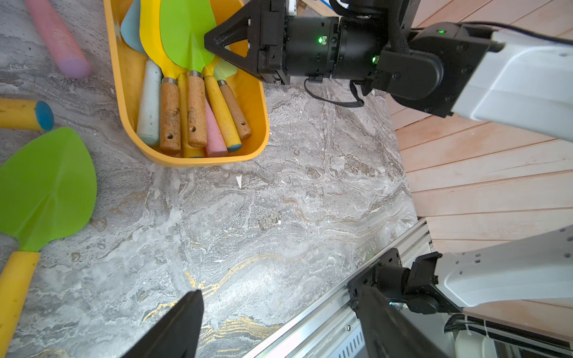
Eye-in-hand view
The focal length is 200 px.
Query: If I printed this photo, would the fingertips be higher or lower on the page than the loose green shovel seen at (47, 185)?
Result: lower
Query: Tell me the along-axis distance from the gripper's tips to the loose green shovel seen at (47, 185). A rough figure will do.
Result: about 11 cm
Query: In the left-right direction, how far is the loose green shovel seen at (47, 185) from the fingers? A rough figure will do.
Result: left: 23 cm
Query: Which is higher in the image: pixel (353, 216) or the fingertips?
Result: pixel (353, 216)
